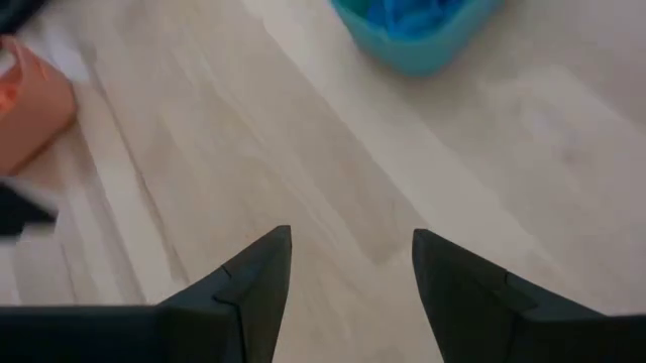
Please say if the orange basket at (36, 96) is on the left or right of the tool. Use a full sentence.

To grasp the orange basket at (36, 96), the jaws have to slide left.

Please say if the teal basket at (416, 55) is on the left or right of the tool. Use a full sentence.

To grasp the teal basket at (416, 55), the jaws have to slide right.

Quick check: fingertips to the teal basket at (416, 55), along the approach axis, how far? Measure in m. Round it. Use a full sentence.

Projected onto the approach axis, the distance from the fingertips to the teal basket at (416, 55) comes to 0.14 metres.

I'm the arm. In my wrist camera, how far is the orange basket at (36, 96) above or below where I'm pointing? Measure in m. Round it. Use a full sentence.

Looking through the wrist camera, the vertical separation between the gripper's forward line and the orange basket at (36, 96) is 0.02 metres up.

